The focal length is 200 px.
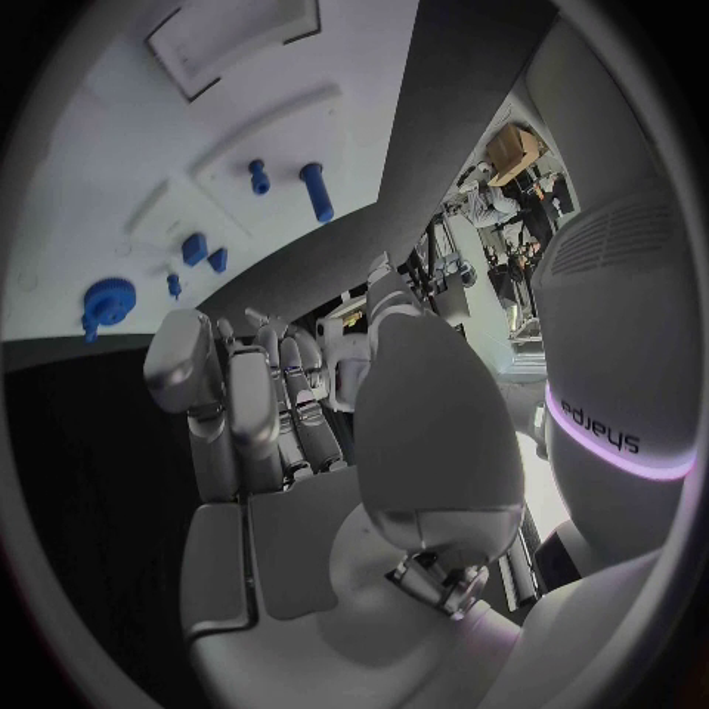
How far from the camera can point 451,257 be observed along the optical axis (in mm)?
1300

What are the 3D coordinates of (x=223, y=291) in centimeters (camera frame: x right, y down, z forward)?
(-19.5, -7.7, 26.4)

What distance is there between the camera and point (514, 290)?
2322 millimetres

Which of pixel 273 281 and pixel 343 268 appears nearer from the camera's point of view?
pixel 273 281

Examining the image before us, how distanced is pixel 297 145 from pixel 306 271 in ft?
0.852

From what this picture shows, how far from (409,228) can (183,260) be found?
0.414 meters

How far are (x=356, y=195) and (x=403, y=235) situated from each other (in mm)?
247

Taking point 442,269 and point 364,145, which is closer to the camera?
point 364,145

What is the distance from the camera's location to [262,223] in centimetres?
17.9

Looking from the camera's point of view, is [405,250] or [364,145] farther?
[405,250]

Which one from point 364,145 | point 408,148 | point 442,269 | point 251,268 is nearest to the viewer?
point 364,145

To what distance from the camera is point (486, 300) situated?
2.861 m

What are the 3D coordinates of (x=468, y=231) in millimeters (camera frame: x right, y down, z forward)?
(1900, -1571, 2603)

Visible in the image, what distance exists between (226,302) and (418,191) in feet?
1.150

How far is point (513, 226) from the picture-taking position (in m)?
1.720

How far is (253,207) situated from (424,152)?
201 millimetres

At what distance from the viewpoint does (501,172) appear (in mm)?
1257

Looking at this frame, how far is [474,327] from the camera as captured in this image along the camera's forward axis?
3.097m

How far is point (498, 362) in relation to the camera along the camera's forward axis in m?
3.164

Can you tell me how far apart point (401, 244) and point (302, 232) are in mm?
323

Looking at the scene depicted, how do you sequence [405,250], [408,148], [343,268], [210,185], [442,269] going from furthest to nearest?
1. [442,269]
2. [405,250]
3. [343,268]
4. [408,148]
5. [210,185]

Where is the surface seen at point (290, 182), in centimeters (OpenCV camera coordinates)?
(-5.3, -12.1, 14.5)

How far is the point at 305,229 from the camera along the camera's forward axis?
0.235m
